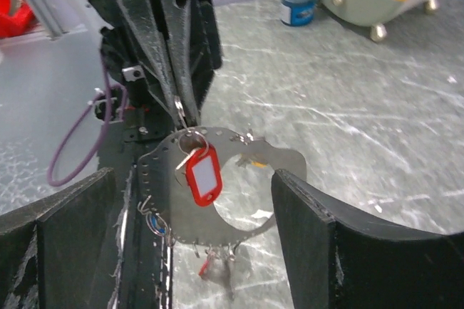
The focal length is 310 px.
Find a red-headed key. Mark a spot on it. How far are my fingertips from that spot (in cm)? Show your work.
Where the fingertips would meet: at (193, 175), depth: about 14.9 cm
Red-headed key: at (203, 170), depth: about 17.6 cm
Forward = object depth - fingertip depth = 17.6 - 14.9 = 2.7 cm
Right of the fingertips: about 0.4 cm
Down from the fingertips: about 0.0 cm
Total distance = sqrt(forward^2 + right^2 + down^2) = sqrt(2.7^2 + 0.4^2 + 0.0^2) = 2.7 cm
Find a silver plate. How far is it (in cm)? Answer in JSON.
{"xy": [199, 226], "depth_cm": 19.4}
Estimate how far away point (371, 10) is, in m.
0.503
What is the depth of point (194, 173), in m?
0.174
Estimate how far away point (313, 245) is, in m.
0.090
